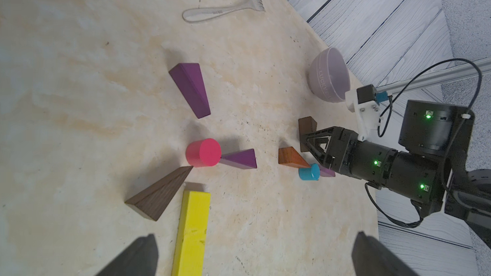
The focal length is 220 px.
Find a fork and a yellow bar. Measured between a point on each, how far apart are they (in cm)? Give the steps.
Fork: pixel (196, 14), depth: about 30.5 cm
Yellow bar: pixel (194, 210), depth: about 24.1 cm
Gap across the image: about 23.0 cm
Depth gap = 30.5 - 24.1 = 6.4 cm
Distance = sqrt(gap across the image^2 + depth gap^2) = sqrt(23.0^2 + 6.4^2) = 23.9 cm
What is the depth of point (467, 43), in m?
0.639
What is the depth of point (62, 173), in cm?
18.0
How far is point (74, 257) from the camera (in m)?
0.177
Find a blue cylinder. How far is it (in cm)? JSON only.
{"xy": [308, 174], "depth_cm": 40.0}
